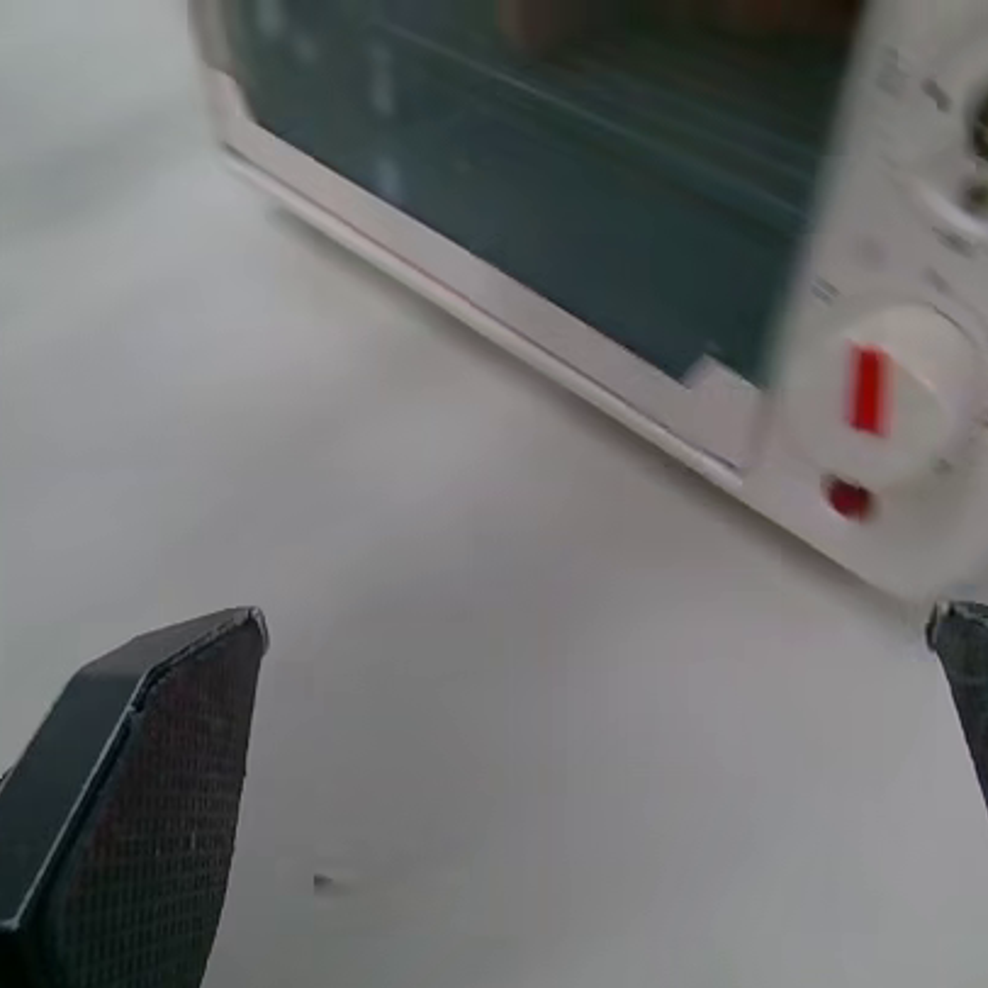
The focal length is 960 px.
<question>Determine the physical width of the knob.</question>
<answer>Roughly 4.1cm</answer>
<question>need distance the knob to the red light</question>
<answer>Roughly 3.8cm</answer>
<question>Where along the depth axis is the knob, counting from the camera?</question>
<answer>Roughly 20.2cm</answer>
